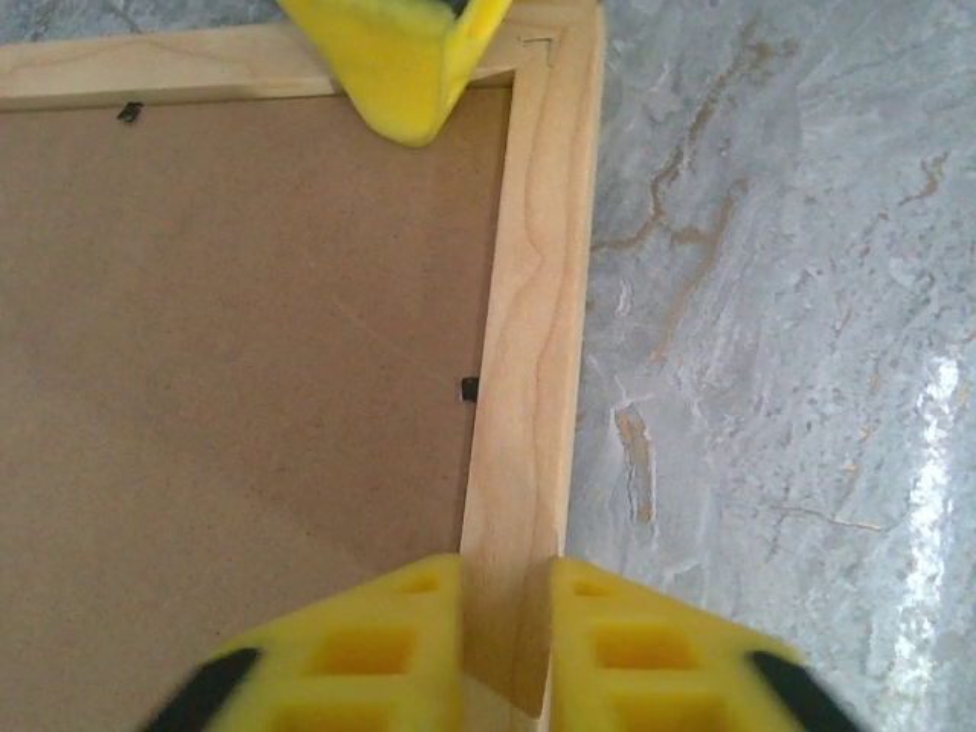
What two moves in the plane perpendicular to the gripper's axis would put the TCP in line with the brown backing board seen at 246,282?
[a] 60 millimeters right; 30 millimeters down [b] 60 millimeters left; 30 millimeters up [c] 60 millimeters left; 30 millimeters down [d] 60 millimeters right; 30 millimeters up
[b] 60 millimeters left; 30 millimeters up

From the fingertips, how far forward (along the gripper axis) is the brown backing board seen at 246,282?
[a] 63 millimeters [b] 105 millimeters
[a] 63 millimeters

